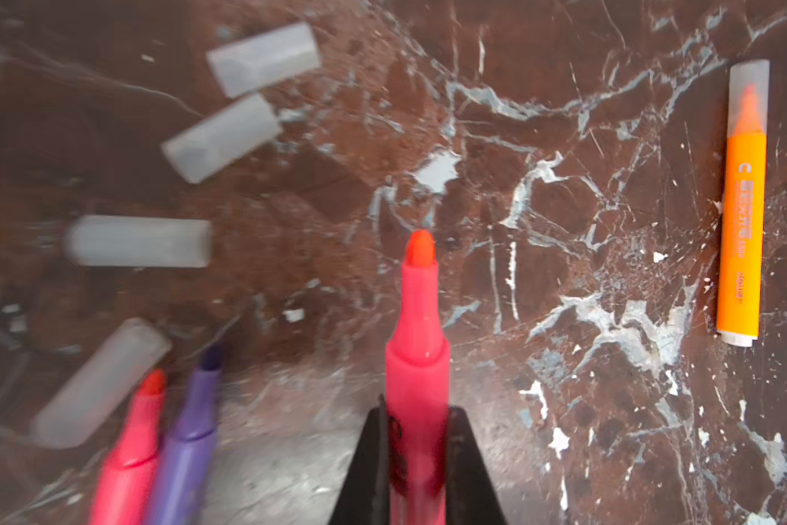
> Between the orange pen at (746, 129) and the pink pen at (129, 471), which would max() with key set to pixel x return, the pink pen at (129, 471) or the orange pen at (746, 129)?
the orange pen
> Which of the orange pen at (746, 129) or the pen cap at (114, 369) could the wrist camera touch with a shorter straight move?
the pen cap
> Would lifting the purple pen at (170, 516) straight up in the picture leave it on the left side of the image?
yes
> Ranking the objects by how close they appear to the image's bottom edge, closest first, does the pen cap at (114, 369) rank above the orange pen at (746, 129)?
yes
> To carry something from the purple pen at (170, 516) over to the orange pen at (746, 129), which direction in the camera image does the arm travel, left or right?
right
